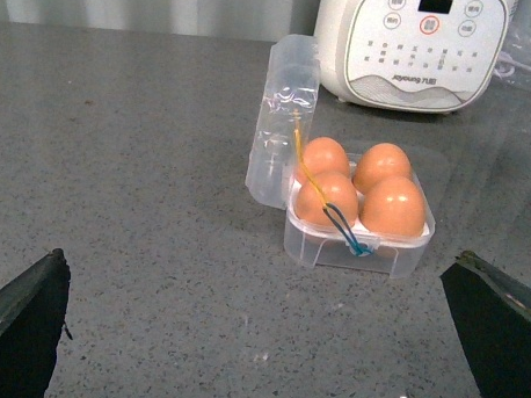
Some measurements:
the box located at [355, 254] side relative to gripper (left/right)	Right.
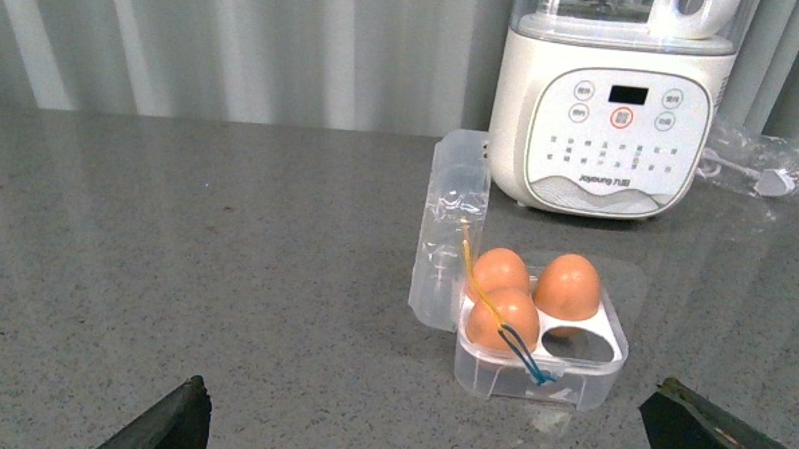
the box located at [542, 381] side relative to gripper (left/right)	Right.
